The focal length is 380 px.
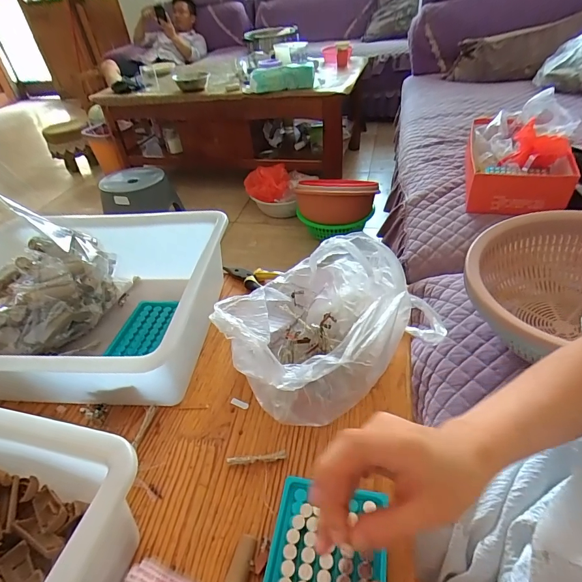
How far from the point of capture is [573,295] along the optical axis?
59.6 centimetres

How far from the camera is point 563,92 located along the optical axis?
1267 millimetres

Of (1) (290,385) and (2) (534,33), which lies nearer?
(1) (290,385)

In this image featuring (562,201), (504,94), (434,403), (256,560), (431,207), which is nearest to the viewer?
(256,560)

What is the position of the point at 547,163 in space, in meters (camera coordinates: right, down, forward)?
(0.545, -0.271, 0.801)

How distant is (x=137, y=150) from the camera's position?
199.8 cm

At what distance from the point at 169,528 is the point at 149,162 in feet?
6.661

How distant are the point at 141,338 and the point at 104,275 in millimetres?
104

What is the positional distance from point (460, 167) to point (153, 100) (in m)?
1.428

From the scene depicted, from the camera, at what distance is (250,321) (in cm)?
39.6

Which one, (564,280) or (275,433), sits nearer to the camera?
(275,433)

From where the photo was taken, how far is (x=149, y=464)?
0.397 metres

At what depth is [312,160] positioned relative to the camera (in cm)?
179.4

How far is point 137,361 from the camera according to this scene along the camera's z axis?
0.359m

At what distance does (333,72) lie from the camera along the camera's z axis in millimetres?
1648

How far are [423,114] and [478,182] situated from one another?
710 millimetres

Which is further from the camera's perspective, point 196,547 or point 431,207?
point 431,207

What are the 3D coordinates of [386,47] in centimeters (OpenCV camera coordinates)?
(54.2, -138.2, 213.3)

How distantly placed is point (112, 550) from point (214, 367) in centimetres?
22.2

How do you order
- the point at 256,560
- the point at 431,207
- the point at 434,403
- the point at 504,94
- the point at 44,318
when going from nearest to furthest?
the point at 256,560, the point at 44,318, the point at 434,403, the point at 431,207, the point at 504,94

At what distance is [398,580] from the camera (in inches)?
8.28

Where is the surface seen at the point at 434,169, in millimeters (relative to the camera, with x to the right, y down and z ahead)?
(384, -326, 1009)

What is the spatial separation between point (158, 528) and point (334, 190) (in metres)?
1.239
